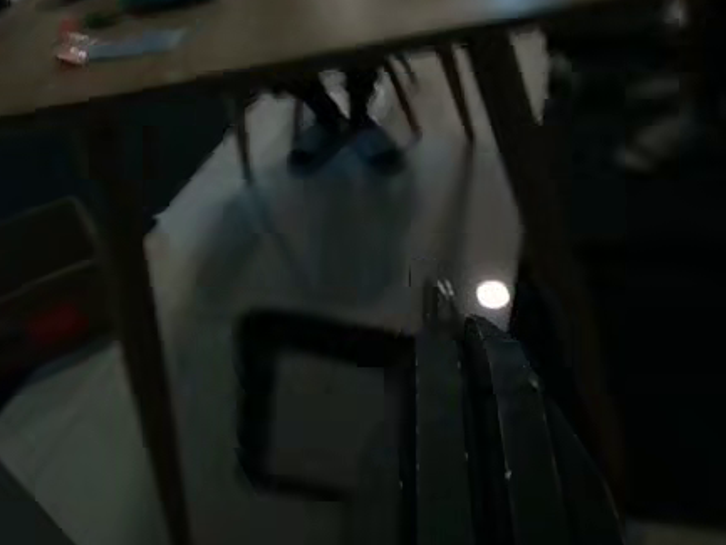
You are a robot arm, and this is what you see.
Could you estimate how far the spot at pixel column 34, row 544 is from the camera in mm? Tell me briefly.
The depth is 863 mm.

What's the depth of the spot at pixel column 517, row 138 in this frame in mm? Tell me briefly.
About 688 mm from the camera.

How far does the spot at pixel column 34, row 544 sit from the spot at pixel column 29, row 88 in mm? Tell me briefly.
About 569 mm apart.

how far the spot at pixel column 143, row 51 from the spot at pixel column 517, row 138
Use mm. Tell me briefly.
The distance is about 373 mm.

Can you tell if the spot at pixel column 696, row 520 is closer to the camera than the spot at pixel column 103, row 69? (yes/no)
No

